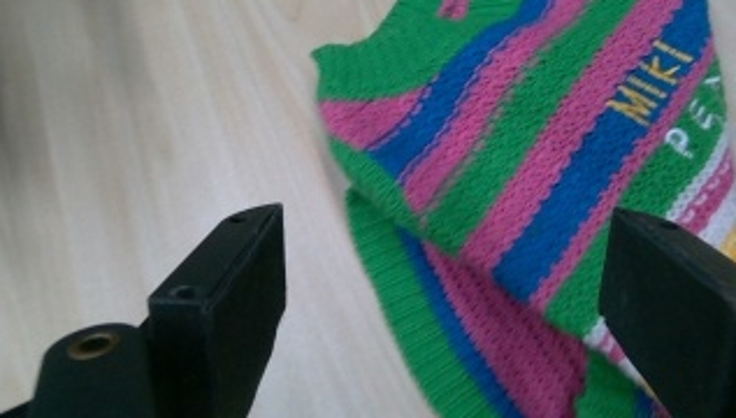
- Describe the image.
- A striped knit item in green, pink and blue, with lettering on it, lies on a pale wood-look surface between two black gripper fingers.
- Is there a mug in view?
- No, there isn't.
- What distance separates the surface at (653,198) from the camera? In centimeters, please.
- Approximately 16.0 centimeters.
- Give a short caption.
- A colourful striped knit lying on a pale surface, seen between gripper fingers.
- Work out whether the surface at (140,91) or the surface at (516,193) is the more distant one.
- The surface at (140,91).
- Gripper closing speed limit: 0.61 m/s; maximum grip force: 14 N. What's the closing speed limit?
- The gripper closing speed limit is 0.61 m/s.
